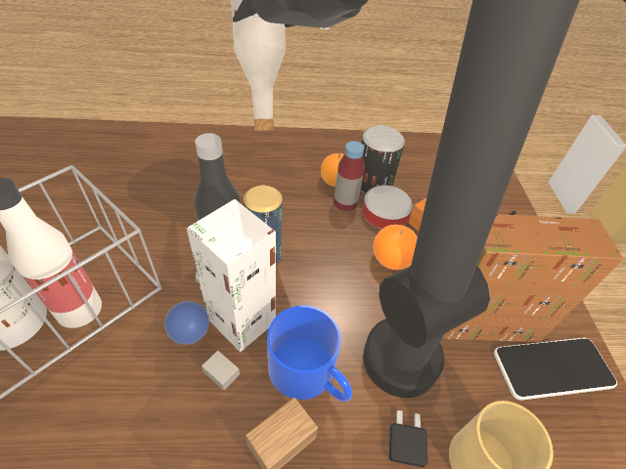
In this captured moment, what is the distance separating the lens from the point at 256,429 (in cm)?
46.0

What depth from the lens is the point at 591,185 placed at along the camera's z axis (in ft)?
6.011

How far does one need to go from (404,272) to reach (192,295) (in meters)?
0.332

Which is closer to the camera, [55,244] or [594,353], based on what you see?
[55,244]

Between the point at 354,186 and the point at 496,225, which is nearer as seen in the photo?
the point at 496,225

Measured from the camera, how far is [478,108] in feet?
0.920

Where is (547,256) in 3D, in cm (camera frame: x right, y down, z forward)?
(25.5, 2.4, 45.4)

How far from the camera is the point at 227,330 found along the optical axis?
1.806ft

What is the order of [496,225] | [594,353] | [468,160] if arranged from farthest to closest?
1. [594,353]
2. [496,225]
3. [468,160]

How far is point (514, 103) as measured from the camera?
27.1 centimetres

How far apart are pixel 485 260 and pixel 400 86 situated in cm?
243.1

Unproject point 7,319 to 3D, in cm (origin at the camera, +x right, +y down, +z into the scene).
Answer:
(-37.6, 10.4, 51.4)

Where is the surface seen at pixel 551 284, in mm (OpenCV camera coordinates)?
(282, 60, 494)

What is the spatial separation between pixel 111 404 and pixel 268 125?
0.431m

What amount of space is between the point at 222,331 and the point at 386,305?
0.240m

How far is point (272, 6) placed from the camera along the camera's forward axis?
0.451m

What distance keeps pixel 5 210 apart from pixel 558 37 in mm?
500

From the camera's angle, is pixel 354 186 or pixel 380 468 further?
pixel 354 186

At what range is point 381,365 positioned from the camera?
52.7 cm

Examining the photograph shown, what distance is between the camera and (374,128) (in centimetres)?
74.1

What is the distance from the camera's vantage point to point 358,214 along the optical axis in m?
0.752

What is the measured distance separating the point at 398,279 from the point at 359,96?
2.312m

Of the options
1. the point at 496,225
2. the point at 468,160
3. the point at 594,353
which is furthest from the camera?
the point at 594,353
